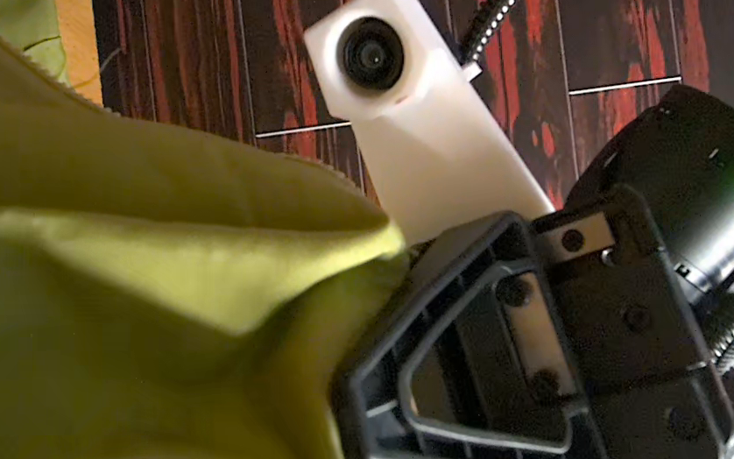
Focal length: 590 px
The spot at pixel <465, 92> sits 16.9 centimetres from the camera.
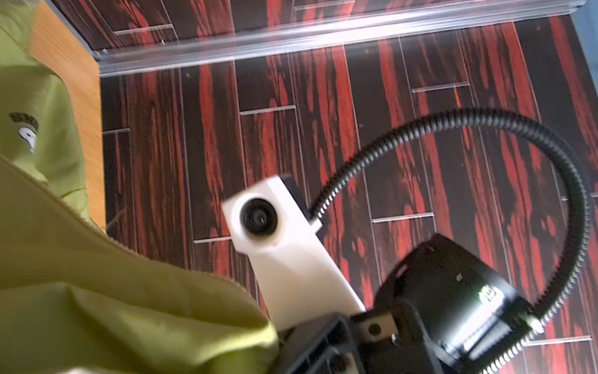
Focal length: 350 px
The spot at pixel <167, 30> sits 64.2 centimetres from the camera.
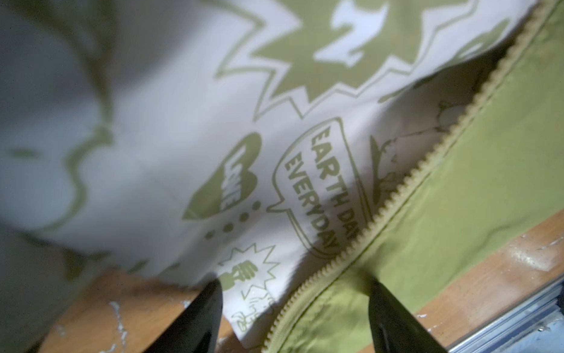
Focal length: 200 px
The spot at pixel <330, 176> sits 7.9 centimetres from the camera.
